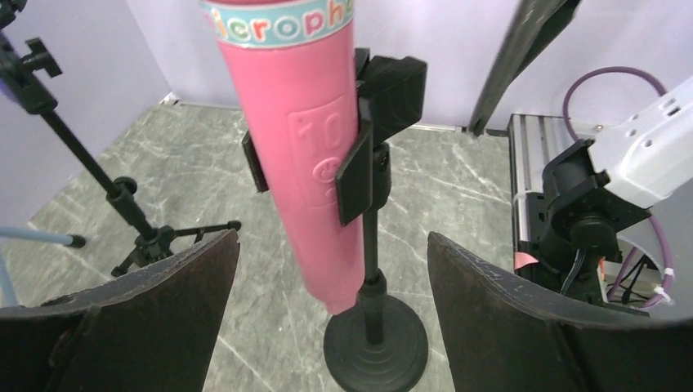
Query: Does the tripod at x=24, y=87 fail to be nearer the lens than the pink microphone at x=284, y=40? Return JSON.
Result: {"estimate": "yes"}
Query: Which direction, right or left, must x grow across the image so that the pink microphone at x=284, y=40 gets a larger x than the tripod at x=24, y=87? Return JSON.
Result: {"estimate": "right"}
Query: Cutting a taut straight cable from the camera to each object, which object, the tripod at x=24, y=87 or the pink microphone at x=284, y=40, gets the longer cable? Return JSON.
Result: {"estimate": "the tripod"}
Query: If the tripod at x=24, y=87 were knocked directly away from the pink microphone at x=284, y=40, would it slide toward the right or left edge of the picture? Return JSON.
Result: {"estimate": "left"}
